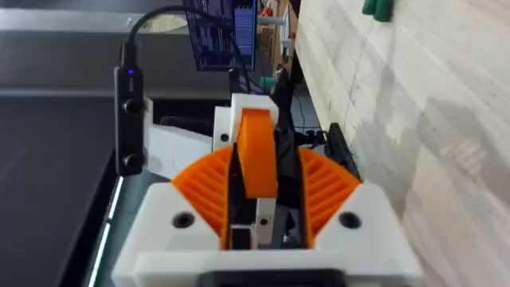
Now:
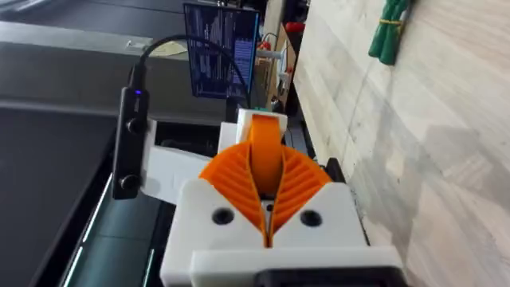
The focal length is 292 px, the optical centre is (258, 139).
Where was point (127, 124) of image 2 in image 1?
[124, 105]
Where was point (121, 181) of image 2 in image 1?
[125, 160]
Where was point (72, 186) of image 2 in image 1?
[91, 167]
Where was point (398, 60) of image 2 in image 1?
[394, 15]
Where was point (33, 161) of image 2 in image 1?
[51, 146]
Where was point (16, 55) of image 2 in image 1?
[20, 43]
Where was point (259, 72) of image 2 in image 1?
[263, 40]
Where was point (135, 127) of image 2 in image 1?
[132, 108]
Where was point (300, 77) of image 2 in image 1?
[301, 41]
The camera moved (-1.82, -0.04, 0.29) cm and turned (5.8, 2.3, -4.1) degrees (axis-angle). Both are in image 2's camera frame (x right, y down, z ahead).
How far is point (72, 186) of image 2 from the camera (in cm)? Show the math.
In image 1: (91, 167)
Lens distortion: small
With the camera's turn undone = (91, 167) rotated by (-5.8, -2.3, 4.1) degrees = (70, 185)
Parallax in x = 70 − 72 = -2 px, too small to triangulate
Depth ≈ 272.9 cm
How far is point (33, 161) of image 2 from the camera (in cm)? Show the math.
In image 1: (51, 146)
Lens distortion: small
With the camera's turn undone = (51, 146) rotated by (-5.8, -2.3, 4.1) degrees = (31, 161)
Parallax in x = 31 − 33 = -2 px, too small to triangulate
Depth ≈ 275.0 cm
